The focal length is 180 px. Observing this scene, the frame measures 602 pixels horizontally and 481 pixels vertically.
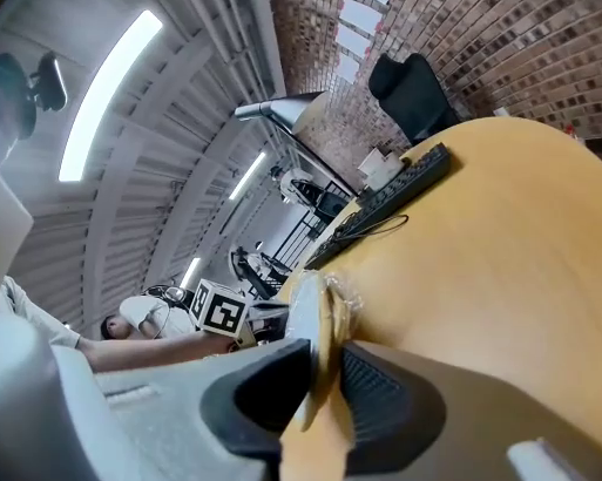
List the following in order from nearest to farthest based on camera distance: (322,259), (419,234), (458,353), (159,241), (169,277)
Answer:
(458,353) < (419,234) < (322,259) < (159,241) < (169,277)

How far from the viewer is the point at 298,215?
192.46 inches

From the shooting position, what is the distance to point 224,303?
0.26m

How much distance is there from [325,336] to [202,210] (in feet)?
15.38

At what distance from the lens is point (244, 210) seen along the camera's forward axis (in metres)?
4.73

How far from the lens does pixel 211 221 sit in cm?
473.3

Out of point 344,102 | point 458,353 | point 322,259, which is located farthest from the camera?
point 344,102

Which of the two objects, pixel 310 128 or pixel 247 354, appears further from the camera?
pixel 310 128

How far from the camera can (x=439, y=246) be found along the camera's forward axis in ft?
0.44

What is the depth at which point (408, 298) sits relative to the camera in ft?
0.43

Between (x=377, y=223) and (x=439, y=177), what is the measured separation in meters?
0.12

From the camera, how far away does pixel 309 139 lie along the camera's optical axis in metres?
3.81

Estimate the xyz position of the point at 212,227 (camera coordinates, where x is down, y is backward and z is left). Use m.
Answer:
(-0.391, -4.777, 2.443)

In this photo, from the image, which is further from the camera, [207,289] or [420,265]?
[207,289]

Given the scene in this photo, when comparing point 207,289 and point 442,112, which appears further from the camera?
point 442,112

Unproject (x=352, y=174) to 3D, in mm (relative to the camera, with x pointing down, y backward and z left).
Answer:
(-1524, -3821, -1143)

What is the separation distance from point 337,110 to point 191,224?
383.6 centimetres

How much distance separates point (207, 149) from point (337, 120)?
2233 mm

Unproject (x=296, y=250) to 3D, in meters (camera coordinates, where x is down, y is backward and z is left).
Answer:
(0.271, -4.865, 0.132)

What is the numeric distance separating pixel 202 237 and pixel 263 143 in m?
3.04

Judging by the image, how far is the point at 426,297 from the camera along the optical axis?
11.4cm

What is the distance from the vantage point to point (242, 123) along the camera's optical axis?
2796 millimetres

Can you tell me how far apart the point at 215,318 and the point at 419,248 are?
29.5 centimetres
